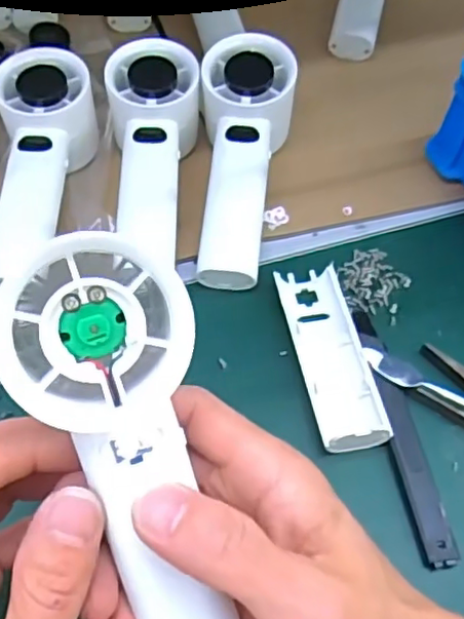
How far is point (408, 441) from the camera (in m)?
0.314
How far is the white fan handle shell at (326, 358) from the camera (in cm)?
33.6
